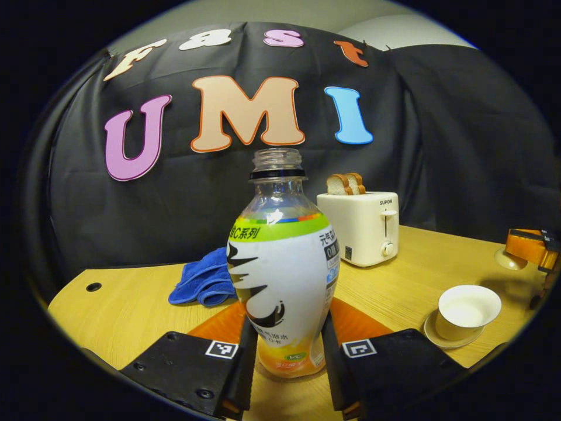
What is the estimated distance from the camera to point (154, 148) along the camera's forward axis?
1.698ft

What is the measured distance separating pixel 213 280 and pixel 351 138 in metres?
0.746

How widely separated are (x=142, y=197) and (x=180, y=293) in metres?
0.455

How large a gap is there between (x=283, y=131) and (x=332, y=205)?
37.1 centimetres

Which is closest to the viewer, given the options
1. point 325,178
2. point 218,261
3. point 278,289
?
point 278,289

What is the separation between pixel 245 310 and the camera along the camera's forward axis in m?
0.089

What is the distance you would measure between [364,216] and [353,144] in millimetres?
468

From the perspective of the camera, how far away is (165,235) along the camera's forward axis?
0.574 meters

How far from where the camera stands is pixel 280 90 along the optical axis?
0.588 m

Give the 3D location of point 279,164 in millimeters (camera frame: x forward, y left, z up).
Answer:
(91, 1, 26)

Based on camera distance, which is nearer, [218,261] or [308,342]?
[308,342]

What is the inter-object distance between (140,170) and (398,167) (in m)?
1.087

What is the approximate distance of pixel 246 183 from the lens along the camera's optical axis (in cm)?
61.9

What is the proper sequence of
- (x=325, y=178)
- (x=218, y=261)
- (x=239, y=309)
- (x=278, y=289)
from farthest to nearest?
1. (x=325, y=178)
2. (x=218, y=261)
3. (x=239, y=309)
4. (x=278, y=289)

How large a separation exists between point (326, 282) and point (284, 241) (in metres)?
0.032

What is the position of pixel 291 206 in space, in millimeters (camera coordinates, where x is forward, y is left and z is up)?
(88, -5, 2)

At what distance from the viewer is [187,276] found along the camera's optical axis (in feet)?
1.054

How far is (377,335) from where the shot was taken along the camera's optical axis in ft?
0.221

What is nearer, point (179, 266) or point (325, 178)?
point (179, 266)

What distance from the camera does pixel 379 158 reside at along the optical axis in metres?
0.712

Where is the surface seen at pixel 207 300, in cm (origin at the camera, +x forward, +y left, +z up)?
(27.0, 12.8, -17.4)

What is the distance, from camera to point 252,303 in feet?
0.268

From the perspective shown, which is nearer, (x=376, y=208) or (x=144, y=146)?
(x=376, y=208)
